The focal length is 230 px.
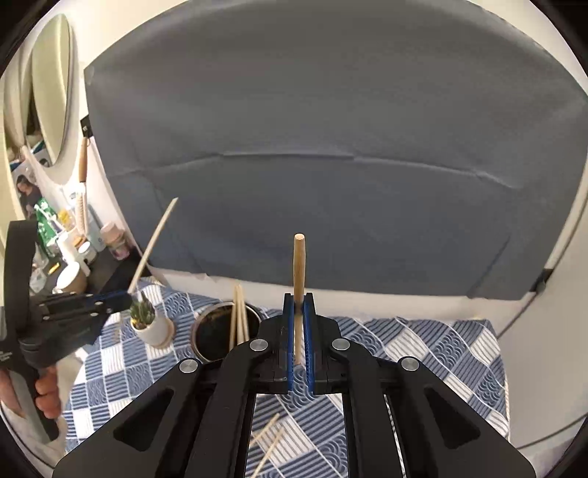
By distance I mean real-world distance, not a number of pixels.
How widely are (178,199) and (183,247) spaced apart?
0.145 m

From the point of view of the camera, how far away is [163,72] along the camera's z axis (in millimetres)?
252

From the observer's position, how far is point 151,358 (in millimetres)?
379

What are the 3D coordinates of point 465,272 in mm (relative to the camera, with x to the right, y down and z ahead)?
(383, 62, 393)

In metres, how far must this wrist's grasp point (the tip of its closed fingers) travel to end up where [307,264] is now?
0.338

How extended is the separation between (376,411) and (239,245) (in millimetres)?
447

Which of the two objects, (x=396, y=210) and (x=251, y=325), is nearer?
(x=251, y=325)

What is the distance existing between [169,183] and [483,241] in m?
0.645

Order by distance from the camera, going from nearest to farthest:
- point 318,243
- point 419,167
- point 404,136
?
point 404,136
point 419,167
point 318,243

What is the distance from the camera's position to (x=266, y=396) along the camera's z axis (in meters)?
0.337

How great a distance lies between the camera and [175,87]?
27.0 cm

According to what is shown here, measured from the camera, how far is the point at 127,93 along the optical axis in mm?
276

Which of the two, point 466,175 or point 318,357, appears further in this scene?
point 466,175

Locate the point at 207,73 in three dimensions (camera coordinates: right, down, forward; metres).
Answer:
(-0.130, -0.261, 0.253)

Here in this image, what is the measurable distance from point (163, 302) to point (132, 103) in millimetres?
473

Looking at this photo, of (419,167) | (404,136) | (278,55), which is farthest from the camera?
(419,167)

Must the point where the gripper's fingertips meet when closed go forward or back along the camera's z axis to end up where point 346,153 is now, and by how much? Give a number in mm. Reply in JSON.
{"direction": "forward", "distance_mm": 175}

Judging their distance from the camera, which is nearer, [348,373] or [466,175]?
[348,373]

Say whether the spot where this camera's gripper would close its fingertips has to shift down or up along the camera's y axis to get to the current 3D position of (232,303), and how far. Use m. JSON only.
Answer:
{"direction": "down", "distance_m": 0.048}

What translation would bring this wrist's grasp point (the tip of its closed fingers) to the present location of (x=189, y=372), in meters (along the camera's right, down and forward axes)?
(-0.034, 0.004, -0.071)

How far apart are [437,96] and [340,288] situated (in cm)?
42.5

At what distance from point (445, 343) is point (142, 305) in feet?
2.068

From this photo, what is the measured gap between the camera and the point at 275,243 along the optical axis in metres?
0.445

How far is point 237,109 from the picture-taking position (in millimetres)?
288

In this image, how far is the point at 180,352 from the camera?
0.399 meters

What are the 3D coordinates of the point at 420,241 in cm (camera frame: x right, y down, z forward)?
(23.6, -0.6, 37.2)

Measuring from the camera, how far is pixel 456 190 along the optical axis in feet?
0.960
